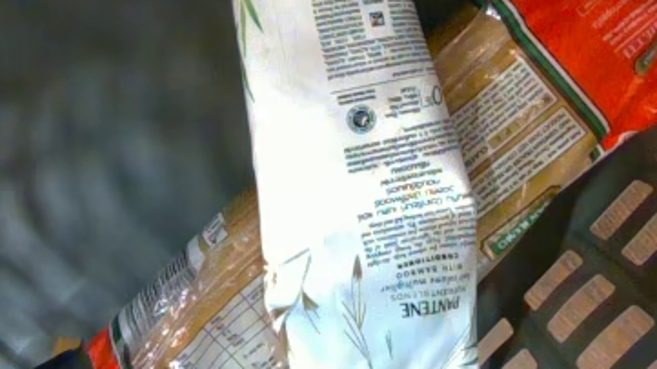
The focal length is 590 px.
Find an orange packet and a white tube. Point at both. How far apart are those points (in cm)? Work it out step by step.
Orange packet: pixel (605, 8), depth ≈ 18.3 cm
White tube: pixel (352, 169), depth ≈ 17.6 cm
Gap in the image plane ≈ 9.3 cm
Depth gap = 18.3 − 17.6 = 0.7 cm
Straight-line distance = √(gap in the image plane² + depth gap²) = √(9.3² + 0.7²) = 9.3 cm
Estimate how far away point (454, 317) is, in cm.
18.1
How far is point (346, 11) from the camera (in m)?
0.171
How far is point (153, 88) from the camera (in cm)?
22.8
